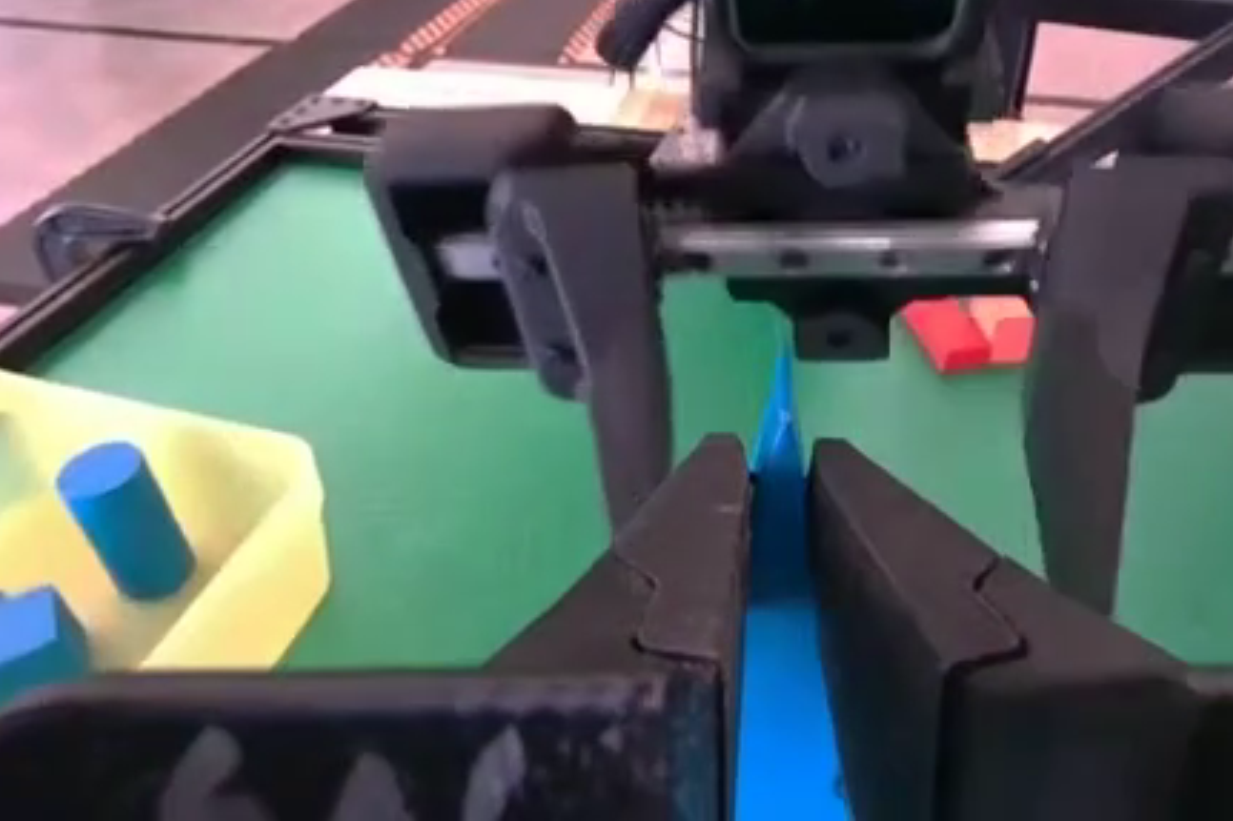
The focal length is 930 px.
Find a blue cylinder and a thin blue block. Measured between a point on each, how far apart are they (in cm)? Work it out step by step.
Blue cylinder: pixel (107, 487), depth ≈ 34.2 cm
Thin blue block: pixel (27, 653), depth ≈ 32.0 cm
Gap in the image plane ≈ 5.6 cm
Depth gap = 34.2 − 32.0 = 2.2 cm
Straight-line distance = √(gap in the image plane² + depth gap²) = √(5.6² + 2.2²) = 6.0 cm
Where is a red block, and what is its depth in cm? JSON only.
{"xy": [948, 333], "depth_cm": 48.1}
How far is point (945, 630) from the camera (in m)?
0.064
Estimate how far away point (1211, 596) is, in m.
0.367
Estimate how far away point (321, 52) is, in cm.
305.0
